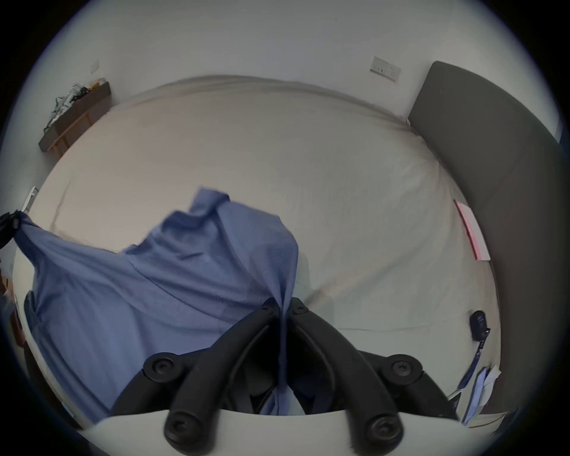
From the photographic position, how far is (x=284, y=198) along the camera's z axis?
0.25 metres

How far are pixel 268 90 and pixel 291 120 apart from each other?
0.34 m

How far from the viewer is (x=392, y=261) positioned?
21.6cm

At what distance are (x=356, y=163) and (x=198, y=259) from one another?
1.129 ft

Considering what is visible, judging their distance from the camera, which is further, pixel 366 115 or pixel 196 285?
pixel 366 115

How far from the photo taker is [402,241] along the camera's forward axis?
0.24 m

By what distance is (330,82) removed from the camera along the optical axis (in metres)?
0.70

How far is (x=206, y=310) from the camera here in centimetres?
14.8

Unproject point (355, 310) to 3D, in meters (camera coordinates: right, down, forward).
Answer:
(0.085, 0.099, 0.177)

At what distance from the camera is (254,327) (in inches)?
2.90

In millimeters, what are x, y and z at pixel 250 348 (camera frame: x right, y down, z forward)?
(-15, 52, 60)

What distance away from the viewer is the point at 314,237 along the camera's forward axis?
221 mm

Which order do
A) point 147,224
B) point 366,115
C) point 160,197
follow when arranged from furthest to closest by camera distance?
point 366,115, point 160,197, point 147,224

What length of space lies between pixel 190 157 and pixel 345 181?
0.978 feet

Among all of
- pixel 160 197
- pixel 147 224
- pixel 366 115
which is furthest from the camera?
pixel 366 115

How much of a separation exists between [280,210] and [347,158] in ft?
0.70

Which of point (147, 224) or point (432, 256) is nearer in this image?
point (147, 224)

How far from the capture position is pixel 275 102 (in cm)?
46.2

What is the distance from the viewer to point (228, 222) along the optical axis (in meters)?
0.17

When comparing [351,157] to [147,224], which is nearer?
[147,224]

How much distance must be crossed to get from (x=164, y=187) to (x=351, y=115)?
2.073 ft

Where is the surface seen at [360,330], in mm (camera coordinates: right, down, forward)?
(90, 122, 164)

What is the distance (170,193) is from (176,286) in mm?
154
